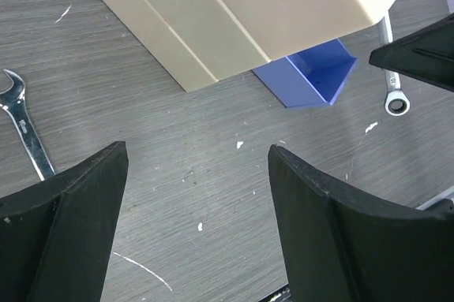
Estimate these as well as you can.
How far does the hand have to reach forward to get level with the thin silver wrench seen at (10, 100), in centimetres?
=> 10.6
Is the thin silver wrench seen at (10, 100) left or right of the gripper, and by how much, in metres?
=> left 0.173
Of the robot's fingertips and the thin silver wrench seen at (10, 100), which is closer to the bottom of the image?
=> the robot's fingertips
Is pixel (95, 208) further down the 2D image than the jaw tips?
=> yes
